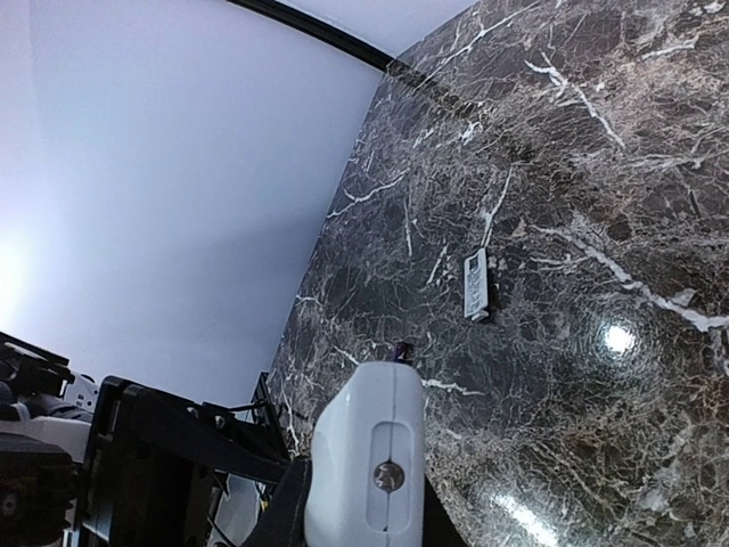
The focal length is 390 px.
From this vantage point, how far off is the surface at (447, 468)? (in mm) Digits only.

76

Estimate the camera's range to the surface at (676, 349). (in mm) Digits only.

138

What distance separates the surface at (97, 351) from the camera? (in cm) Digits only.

67.1

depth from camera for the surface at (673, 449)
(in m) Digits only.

0.121

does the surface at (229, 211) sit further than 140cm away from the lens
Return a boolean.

False

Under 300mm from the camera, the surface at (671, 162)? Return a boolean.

True

